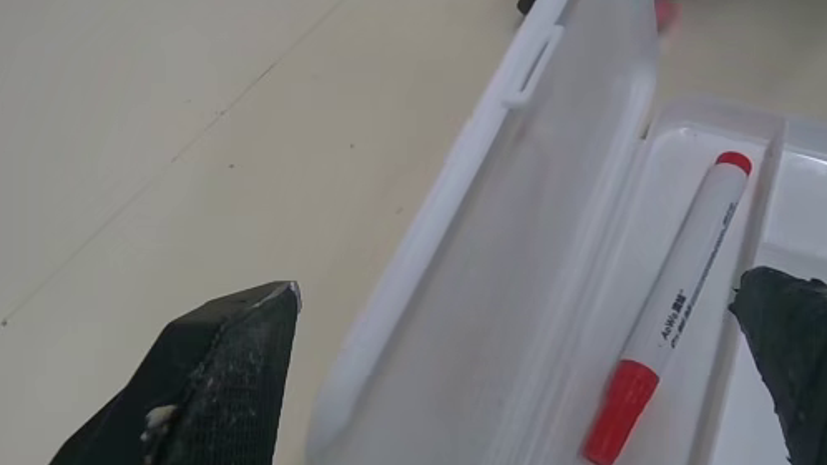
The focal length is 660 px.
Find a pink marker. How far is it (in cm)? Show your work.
Position in the image: (663, 318)
Endpoints: (648, 300), (687, 318)
Size in the image = √((687 - 648)² + (318 - 300)²) = 43 px
Real size ≈ 1.4 cm
Distance = focal length · real size / size in the image = 660 · 1.4 / 43 = 21.5 cm
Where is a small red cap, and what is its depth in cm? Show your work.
Position in the image: (633, 382)
Endpoints: (593, 462), (642, 365)
Size in the image = √((642 - 593)² + (462 - 365)²) = 109 px
Real size ≈ 3.3 cm
Distance = focal length · real size / size in the image = 660 · 3.3 / 109 = 20.0 cm
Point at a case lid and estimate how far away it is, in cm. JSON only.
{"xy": [523, 193], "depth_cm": 18.0}
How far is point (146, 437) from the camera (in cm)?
6.1
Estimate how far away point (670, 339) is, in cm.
21.0
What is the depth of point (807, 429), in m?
0.083
